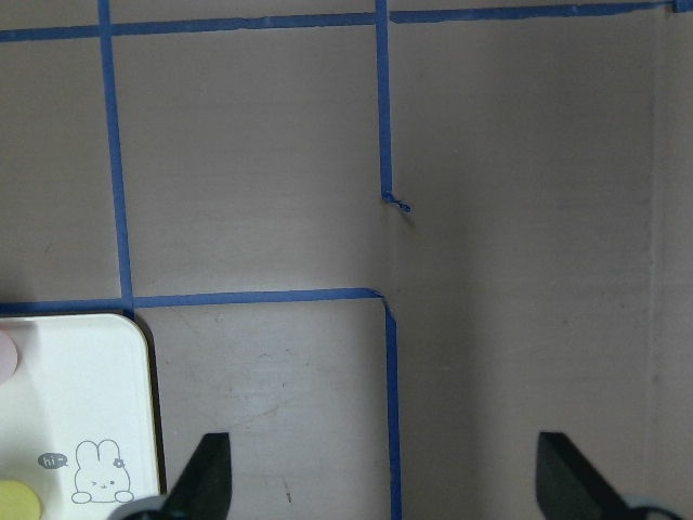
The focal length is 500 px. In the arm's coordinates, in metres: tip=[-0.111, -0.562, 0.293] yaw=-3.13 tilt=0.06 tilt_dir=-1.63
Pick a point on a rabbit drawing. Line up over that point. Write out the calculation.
Rabbit drawing: at (102, 479)
Spot straight below the gripper: (364, 307)
Gap right in the image ≈ -0.251 m
Gap up in the image ≈ -0.161 m
Image right, in the arm's axes = (cos(yaw), sin(yaw)) = (cos(-3.13), sin(-3.13)) = (-1.000, -0.012)
Image up, in the arm's axes = (-sin(yaw), cos(yaw)) = (0.012, -1.000)
Move = gap right × image right + gap up × image up = -0.251 × (-1.000, -0.012) + (-0.161) × (0.012, -1.000) = (0.249, 0.164) m
Goal = tip + move = (-0.111, -0.562) + (0.249, 0.164) = (0.138, -0.398) m
Distance to move = √(0.249² + 0.164²) = 0.298 m
Lined up to begin with (within 0.02 m)? 0.298 ≥ 0.02, so no
